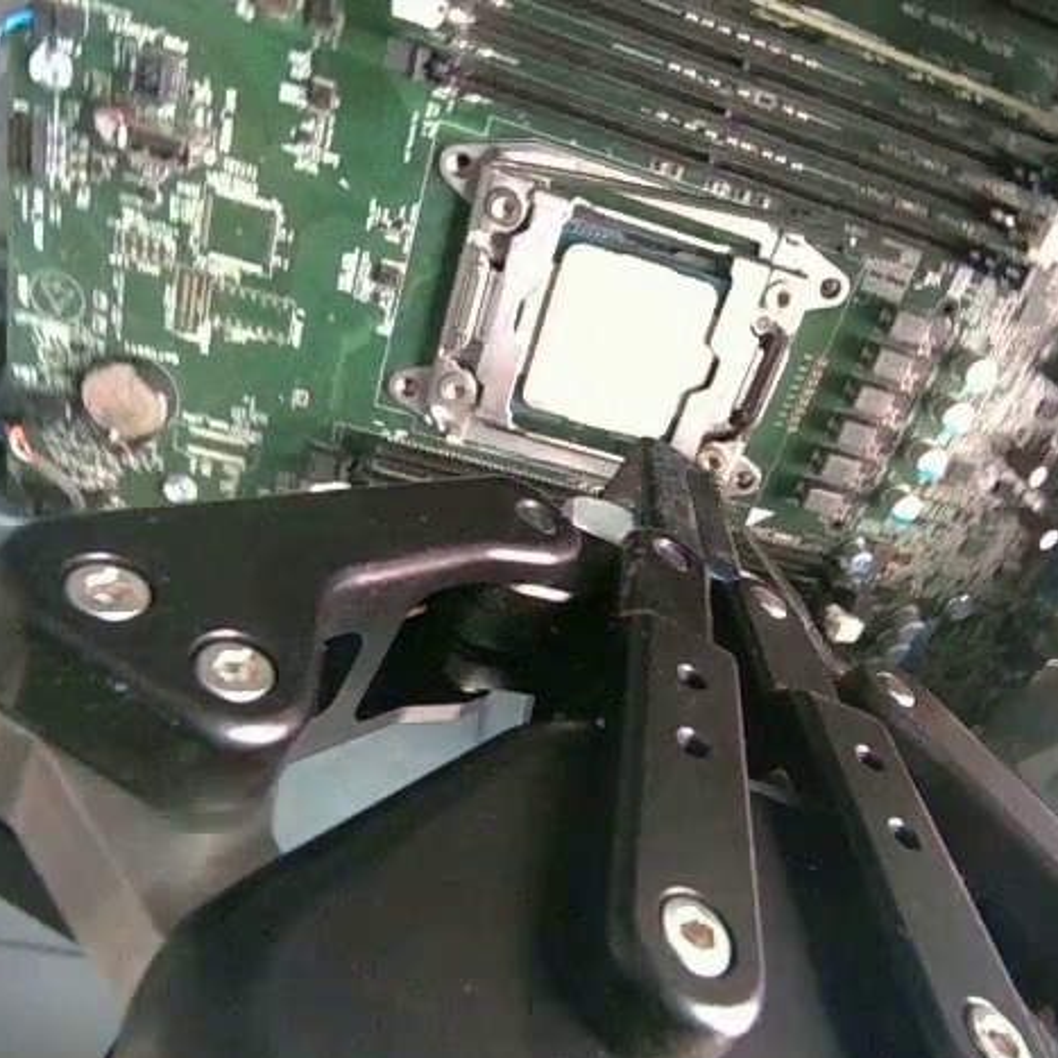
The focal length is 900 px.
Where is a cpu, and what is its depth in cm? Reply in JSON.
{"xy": [626, 340], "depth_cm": 22.2}
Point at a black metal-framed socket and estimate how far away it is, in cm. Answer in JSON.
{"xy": [472, 291], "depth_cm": 21.5}
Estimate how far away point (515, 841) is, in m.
0.072
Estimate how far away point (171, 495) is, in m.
0.245
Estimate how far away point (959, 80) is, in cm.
20.2
